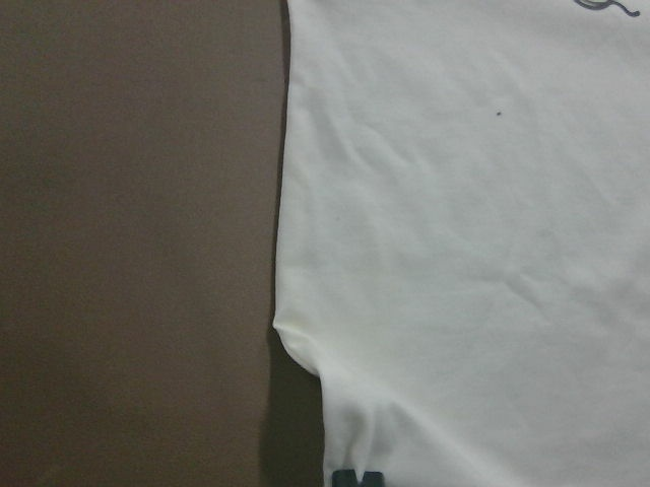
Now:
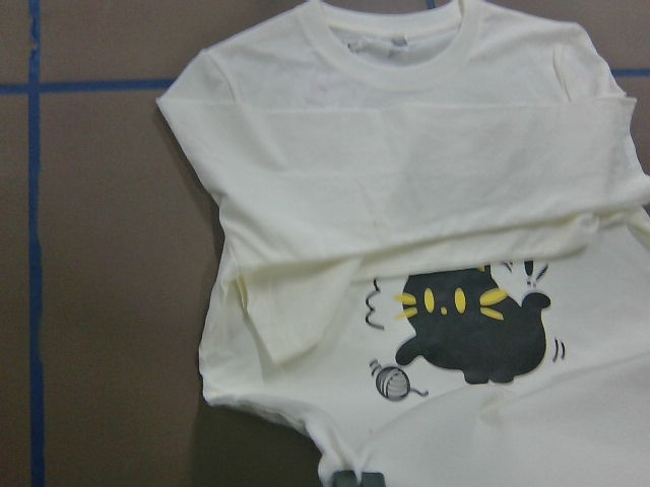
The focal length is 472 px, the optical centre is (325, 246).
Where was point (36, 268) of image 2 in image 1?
out of view
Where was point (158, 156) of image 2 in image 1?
out of view
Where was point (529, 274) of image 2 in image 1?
out of view
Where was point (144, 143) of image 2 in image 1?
out of view
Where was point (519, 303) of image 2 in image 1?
out of view
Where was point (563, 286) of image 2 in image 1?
out of view
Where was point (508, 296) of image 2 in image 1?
out of view
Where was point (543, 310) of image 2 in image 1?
out of view
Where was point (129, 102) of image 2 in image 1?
out of view
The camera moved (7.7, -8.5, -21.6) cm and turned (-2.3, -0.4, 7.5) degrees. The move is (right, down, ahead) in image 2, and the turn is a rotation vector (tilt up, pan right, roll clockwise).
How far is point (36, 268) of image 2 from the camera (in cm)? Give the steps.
Same point in image 1: out of view, so can't triangulate
Estimated depth ≈ 39.1 cm
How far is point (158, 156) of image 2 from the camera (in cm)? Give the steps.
Same point in image 1: out of view, so can't triangulate
Estimated depth ≈ 42.9 cm
